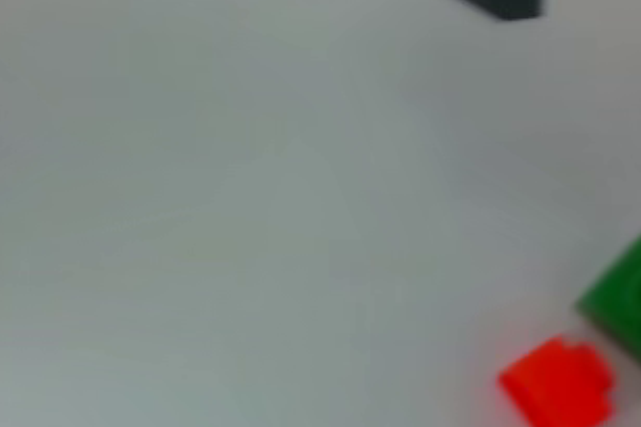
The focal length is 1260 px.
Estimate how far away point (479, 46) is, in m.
0.227
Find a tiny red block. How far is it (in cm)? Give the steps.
Pixel: (558, 384)
Opposite edges: (524, 417), (603, 359)
Size in the image = √((603 - 524)² + (417 - 359)²) = 98 px
True size ≈ 1.6 cm
Distance = focal length · true size / size in the image = 1260 · 1.6 / 98 = 20.6 cm
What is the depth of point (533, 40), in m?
0.227
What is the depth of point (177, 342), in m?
0.226
